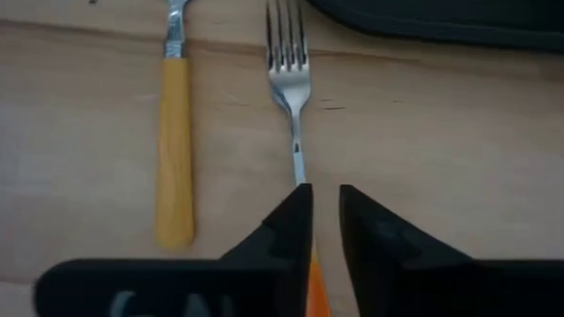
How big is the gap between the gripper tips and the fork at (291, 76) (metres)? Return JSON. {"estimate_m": 0.077}
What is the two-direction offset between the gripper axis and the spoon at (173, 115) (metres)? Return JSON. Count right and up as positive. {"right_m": -0.072, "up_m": 0.018}
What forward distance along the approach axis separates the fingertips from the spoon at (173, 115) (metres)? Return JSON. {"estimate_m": 0.051}
